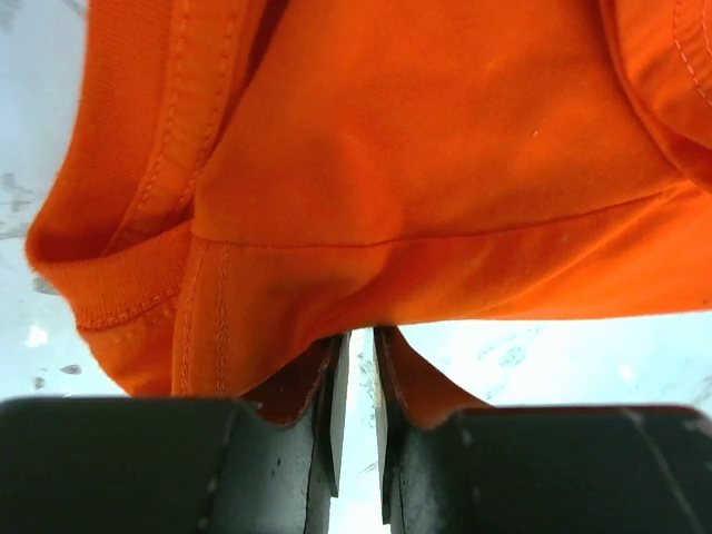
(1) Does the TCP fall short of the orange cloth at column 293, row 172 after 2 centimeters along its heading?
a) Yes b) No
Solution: b
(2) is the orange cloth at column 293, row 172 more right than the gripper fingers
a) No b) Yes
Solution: a
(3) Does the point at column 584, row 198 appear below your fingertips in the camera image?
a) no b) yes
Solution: a
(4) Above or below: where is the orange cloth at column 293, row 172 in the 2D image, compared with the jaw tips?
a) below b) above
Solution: b
